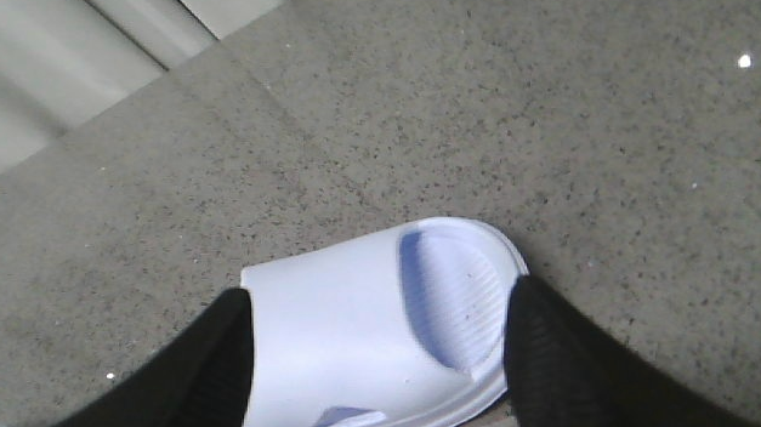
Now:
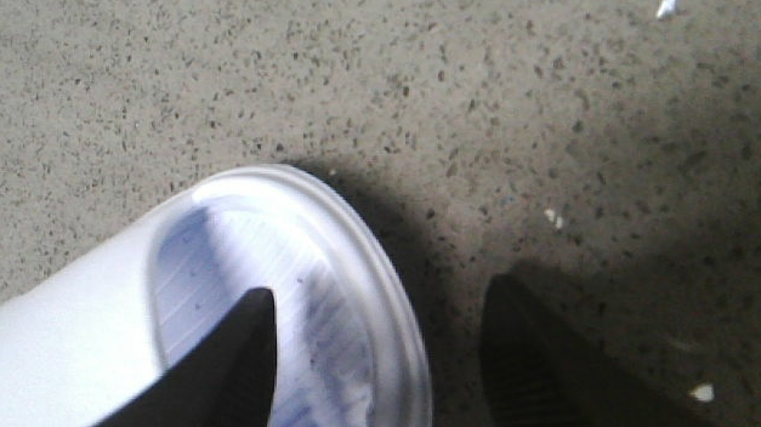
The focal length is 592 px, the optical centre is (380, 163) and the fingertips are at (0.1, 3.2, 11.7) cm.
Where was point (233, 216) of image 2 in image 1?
[435, 241]
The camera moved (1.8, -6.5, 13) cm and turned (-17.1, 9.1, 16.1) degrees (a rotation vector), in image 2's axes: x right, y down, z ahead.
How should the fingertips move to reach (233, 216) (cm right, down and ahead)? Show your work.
Match in image 1: (435, 241)
Lens distortion: small
Corrected for the turn = (435, 241) rotated by (17.1, -9.1, -16.1) degrees = (336, 60)
Shift in y = 60 - 216 = -156 px
Pixels from centre = 60 - 163 = -103 px
Depth = (focal length * move down - pixels from centre * move ahead) / shift = (592 * (-6.5) - (-103) * 13) / (-156) = (-3848 - (-1339)) / (-156) = -2509 / (-156) = 16.1 cm
Right of the camera = (x - centre x) * depth / focal length = (233 - 380) * 16.1 / 592 = -4.0 cm
Down from the camera = (y - centre y) * depth / focal length = (216 - 163) * 16.1 / 592 = 1.4 cm
Offset = (right, down, depth) - fingertips = (-4.0, 1.4, 16.1) - (0.1, 3.2, 11.7) = (-4.1, -1.8, 4.4) cm
If I closed now, would that point be between the fingertips? no
